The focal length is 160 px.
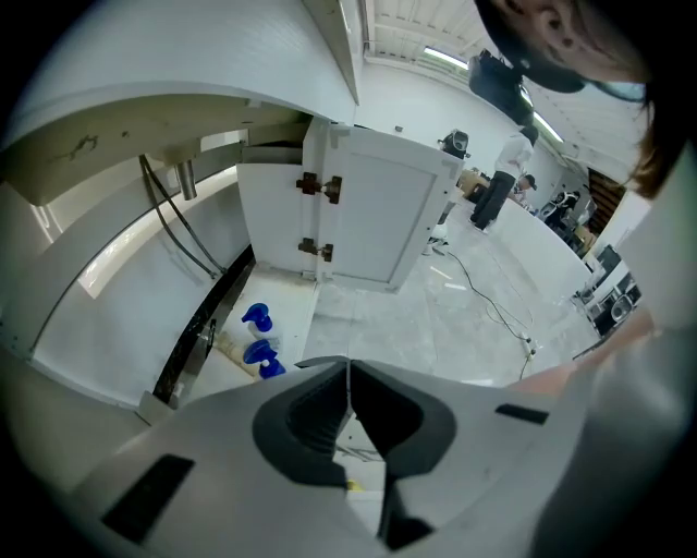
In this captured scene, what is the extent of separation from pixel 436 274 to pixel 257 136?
3.889ft

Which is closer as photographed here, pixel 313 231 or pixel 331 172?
pixel 331 172

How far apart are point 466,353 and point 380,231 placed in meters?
0.735

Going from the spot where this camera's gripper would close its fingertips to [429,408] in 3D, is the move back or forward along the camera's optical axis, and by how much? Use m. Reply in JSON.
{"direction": "back", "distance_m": 0.061}

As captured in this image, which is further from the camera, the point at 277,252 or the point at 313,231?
the point at 277,252

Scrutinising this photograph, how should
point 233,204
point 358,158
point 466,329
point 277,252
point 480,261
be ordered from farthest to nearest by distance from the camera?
point 480,261 > point 466,329 > point 233,204 > point 277,252 > point 358,158

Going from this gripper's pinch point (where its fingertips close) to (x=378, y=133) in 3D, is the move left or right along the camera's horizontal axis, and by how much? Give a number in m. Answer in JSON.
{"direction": "right", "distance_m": 0.052}

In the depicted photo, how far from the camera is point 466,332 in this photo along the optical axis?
73.5cm

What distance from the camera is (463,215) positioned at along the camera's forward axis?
6.911 feet

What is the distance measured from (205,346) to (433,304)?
1103 mm

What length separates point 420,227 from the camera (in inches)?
14.94

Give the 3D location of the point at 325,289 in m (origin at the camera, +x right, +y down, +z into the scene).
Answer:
(-0.105, 0.050, 0.795)

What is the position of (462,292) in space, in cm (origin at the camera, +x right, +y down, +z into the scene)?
(74.8, 8.7, 93.7)

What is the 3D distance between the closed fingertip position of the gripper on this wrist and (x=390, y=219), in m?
0.346

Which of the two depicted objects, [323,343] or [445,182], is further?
[323,343]

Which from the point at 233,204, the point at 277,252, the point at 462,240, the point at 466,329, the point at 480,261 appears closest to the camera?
the point at 277,252

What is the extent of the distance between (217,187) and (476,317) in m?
1.441

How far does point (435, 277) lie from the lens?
38.90 inches

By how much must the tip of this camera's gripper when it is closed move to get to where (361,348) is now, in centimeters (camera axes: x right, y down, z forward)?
(4.9, 22.1, 51.4)

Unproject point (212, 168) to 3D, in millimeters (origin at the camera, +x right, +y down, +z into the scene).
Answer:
(-450, -374, 399)

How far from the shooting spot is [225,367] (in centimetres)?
32.2

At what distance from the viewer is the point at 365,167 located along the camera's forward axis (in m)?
0.298

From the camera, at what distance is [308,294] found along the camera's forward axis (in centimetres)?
50.4

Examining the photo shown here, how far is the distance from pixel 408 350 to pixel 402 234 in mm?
495

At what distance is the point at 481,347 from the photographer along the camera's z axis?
684 mm

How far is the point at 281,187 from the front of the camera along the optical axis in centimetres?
35.3

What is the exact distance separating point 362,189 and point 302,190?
0.140 meters
